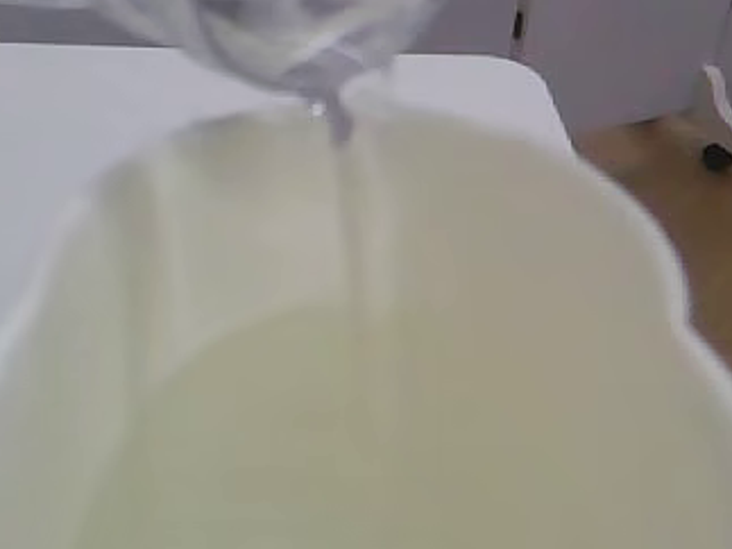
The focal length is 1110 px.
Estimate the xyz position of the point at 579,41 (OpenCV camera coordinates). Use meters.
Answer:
(0.345, -0.378, 1.841)

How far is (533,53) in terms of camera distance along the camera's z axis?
1.82 m

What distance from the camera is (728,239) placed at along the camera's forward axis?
1.77 m

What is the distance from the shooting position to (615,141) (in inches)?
79.03

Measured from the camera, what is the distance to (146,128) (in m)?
0.47

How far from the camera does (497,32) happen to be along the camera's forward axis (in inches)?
69.17

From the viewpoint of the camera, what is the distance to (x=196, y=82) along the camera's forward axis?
1.674 feet

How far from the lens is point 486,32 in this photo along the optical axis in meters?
1.75

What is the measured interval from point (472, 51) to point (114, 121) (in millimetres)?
1349

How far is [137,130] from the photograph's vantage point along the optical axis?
472 millimetres

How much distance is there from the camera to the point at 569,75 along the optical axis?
1.88m

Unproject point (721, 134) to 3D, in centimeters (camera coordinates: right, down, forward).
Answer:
(61.4, -24.1, 197.7)

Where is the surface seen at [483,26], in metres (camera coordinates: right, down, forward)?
(0.182, -0.385, 1.746)
